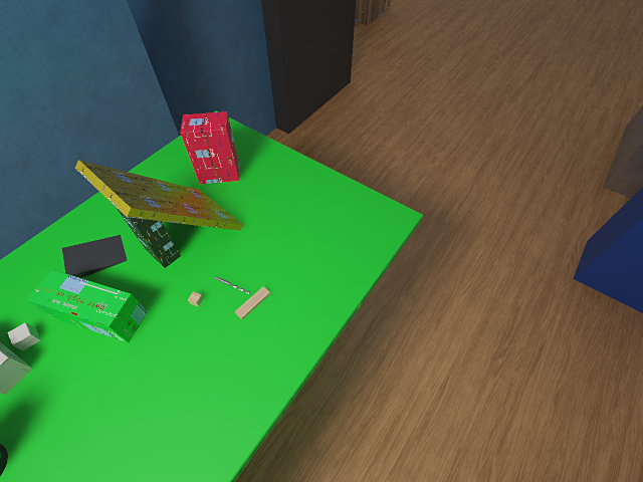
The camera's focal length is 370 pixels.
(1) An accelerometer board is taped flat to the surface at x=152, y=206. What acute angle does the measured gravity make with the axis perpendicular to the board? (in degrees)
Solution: 50
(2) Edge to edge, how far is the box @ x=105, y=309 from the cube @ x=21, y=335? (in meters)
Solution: 0.029
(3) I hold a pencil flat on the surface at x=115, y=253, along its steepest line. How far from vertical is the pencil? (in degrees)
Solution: 79
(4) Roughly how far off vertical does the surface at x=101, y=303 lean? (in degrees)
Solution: 90
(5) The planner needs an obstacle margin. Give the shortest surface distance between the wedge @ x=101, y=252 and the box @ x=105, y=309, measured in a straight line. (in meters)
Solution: 0.020
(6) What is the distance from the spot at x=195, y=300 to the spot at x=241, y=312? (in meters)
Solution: 0.084
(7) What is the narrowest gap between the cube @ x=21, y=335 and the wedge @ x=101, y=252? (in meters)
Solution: 0.095
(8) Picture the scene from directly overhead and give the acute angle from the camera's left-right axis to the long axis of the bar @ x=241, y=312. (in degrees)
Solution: 48
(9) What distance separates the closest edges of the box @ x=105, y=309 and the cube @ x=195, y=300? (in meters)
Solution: 0.073
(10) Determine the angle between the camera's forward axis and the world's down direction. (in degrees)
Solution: 35
